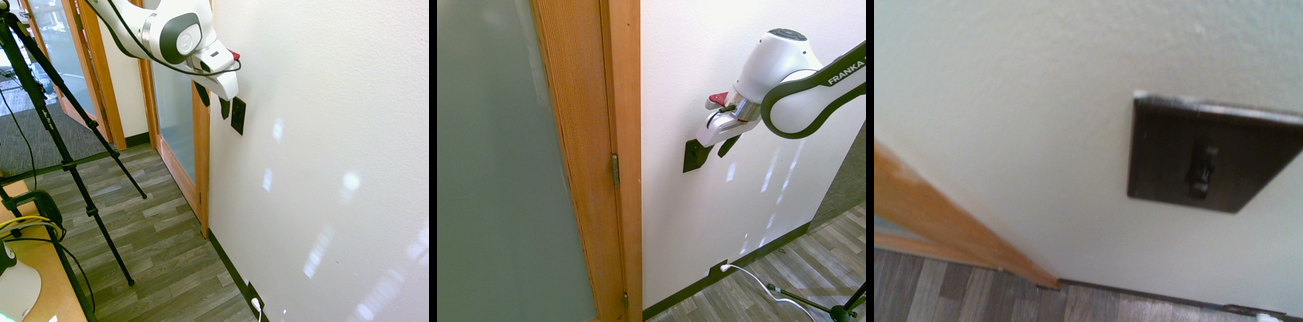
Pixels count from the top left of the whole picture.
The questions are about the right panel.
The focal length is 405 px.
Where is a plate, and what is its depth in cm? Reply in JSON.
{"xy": [1161, 154], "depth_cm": 16.7}
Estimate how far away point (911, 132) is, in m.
0.20
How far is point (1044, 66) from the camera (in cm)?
13.2
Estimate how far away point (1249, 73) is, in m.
0.12
